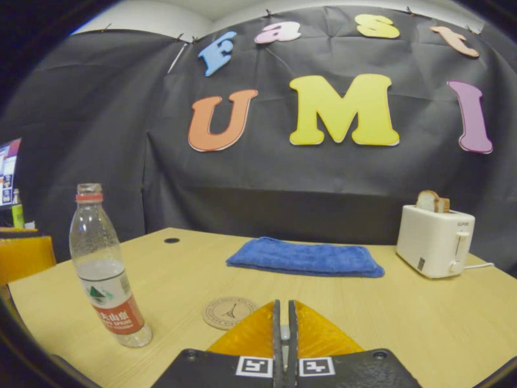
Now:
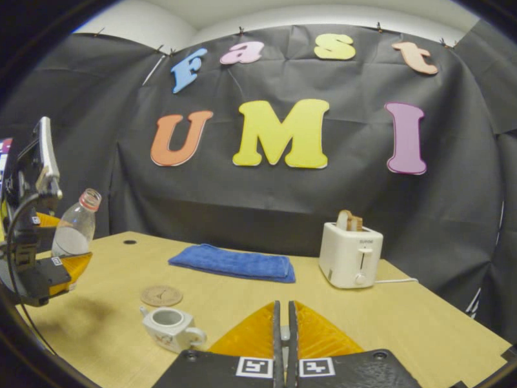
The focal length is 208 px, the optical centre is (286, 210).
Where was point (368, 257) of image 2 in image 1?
[463, 242]
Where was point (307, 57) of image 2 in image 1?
[351, 34]
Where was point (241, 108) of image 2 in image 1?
[292, 84]
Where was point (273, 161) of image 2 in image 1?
[338, 139]
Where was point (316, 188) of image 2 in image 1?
[389, 168]
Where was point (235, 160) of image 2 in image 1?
[293, 139]
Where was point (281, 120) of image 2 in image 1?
[341, 95]
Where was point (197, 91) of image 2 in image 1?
[234, 71]
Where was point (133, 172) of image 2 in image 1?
[168, 161]
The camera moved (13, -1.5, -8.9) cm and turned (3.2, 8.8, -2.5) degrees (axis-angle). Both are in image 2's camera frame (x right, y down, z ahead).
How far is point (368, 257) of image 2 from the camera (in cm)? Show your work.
Match in image 1: (463, 242)
Lens distortion: too large to triangulate
Depth ≈ 47.2 cm
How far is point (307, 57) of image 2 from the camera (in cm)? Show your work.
Match in image 1: (351, 34)
Lens distortion: too large to triangulate
Depth ≈ 70.7 cm
